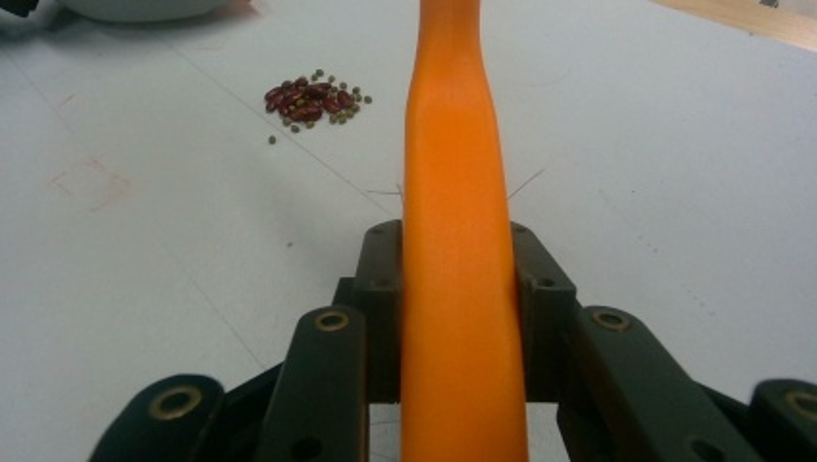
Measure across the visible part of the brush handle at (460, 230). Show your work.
Actual size ~ 2.4 cm
Endpoints: (402, 233), (512, 229)
Size in the image = sqrt((512 - 402)**2 + (233 - 229)**2) = 110 px
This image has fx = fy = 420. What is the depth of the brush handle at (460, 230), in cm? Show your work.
Distance from the camera = focal length * actual size / size in the image = 420 * 2.4 / 110 = 9.2 cm
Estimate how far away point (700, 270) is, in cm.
19.3
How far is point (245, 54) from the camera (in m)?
0.31
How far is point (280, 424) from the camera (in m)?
0.05
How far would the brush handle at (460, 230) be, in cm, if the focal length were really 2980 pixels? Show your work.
Distance from the camera = focal length * actual size / size in the image = 2980 * 2.4 / 110 = 65.0 cm
